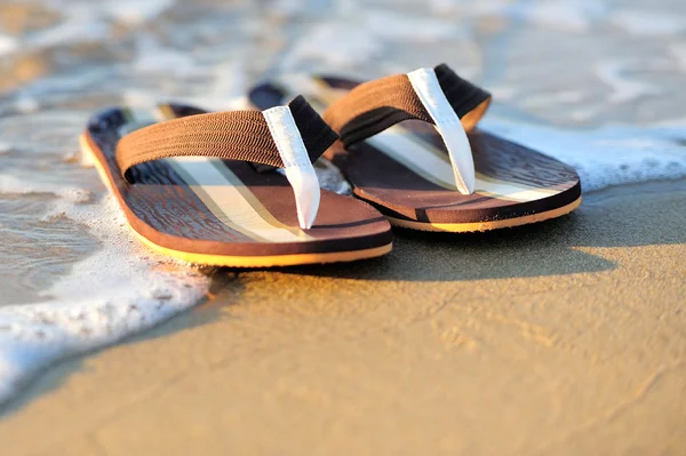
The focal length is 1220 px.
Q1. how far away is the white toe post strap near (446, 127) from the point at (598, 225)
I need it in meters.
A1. 0.119 meters

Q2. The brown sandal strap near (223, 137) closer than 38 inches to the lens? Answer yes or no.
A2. yes

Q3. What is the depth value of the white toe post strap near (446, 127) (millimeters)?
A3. 787 millimeters

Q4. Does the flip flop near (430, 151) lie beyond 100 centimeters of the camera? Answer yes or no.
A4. no

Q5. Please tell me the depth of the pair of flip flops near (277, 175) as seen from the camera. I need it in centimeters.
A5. 81.6 centimeters

